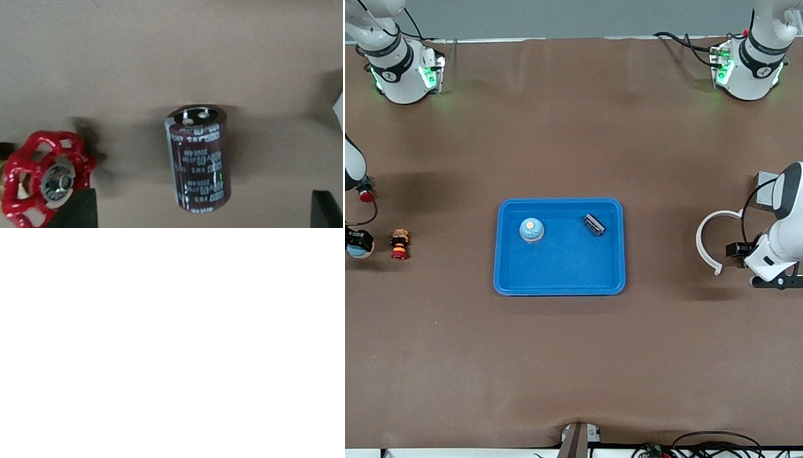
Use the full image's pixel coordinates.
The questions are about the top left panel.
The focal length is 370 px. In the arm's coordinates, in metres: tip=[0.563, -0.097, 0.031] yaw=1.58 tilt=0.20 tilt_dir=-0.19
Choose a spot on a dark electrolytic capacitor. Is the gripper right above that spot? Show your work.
Dark electrolytic capacitor: at (198, 157)
Where the gripper would land: (205, 196)
Offset right in the image ≈ -0.002 m
Offset up in the image ≈ 0.021 m
Image right, in the arm's axes = (cos(yaw), sin(yaw)) = (cos(1.58), sin(1.58)) = (-0.009, 1.000)
Image up, in the arm's axes = (-sin(yaw), cos(yaw)) = (-1.000, -0.009)
Move = offset right × image right + offset up × image up = -0.002 × (-0.009, 1.000) + 0.021 × (-1.000, -0.009) = (-0.021, -0.002) m
Goal = tip + move = (0.563, -0.097) + (-0.021, -0.002) = (0.542, -0.099) m
Distance to move = √((-0.021)² + (-0.002)²) = 0.021 m
Lined up (within 0.02 m)? 0.021 ≥ 0.02, so no
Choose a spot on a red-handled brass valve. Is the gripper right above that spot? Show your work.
Red-handled brass valve: at (32, 178)
Where the gripper would land: (205, 196)
Offset right in the image ≈ -0.077 m
Offset up in the image ≈ 0.016 m
Image right, in the arm's axes = (cos(yaw), sin(yaw)) = (cos(1.58), sin(1.58)) = (-0.009, 1.000)
Image up, in the arm's axes = (-sin(yaw), cos(yaw)) = (-1.000, -0.009)
Move = offset right × image right + offset up × image up = -0.077 × (-0.009, 1.000) + 0.016 × (-1.000, -0.009) = (-0.015, -0.077) m
Goal = tip + move = (0.563, -0.097) + (-0.015, -0.077) = (0.548, -0.174) m
Distance to move = √((-0.015)² + (-0.077)²) = 0.078 m
Lined up (within 0.02 m)? 0.078 ≥ 0.02, so no
